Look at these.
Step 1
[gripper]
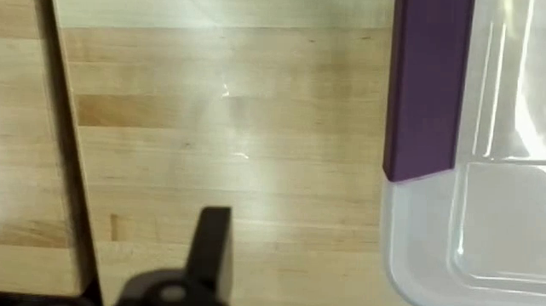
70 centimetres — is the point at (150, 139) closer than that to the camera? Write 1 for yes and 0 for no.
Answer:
1
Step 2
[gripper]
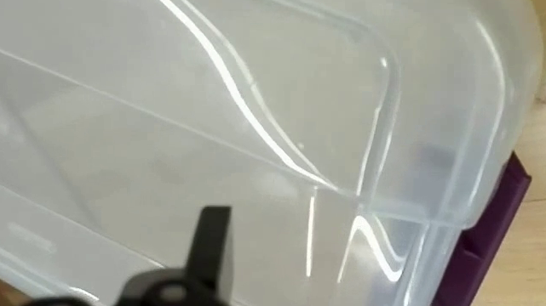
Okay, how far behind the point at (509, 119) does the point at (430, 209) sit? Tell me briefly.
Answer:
It's 2.6 centimetres deeper.
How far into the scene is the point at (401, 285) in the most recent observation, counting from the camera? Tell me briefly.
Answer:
Its depth is about 22.3 centimetres.
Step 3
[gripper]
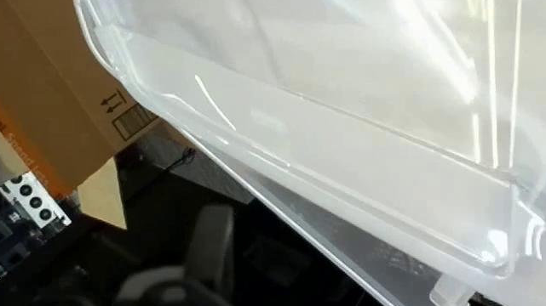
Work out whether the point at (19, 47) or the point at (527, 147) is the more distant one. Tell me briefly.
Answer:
The point at (19, 47), by depth.
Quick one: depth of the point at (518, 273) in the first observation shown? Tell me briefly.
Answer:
The depth is 32.0 centimetres.
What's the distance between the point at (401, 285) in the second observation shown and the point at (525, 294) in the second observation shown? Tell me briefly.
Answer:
They're about 22.0 centimetres apart.
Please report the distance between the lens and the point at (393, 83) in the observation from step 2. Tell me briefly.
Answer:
Maybe 18.1 centimetres.
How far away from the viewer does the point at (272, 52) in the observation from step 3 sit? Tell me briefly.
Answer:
Looks like 37.5 centimetres.
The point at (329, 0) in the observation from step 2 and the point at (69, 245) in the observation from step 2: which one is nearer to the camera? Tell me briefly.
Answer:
The closer one is the point at (329, 0) in the observation from step 2.
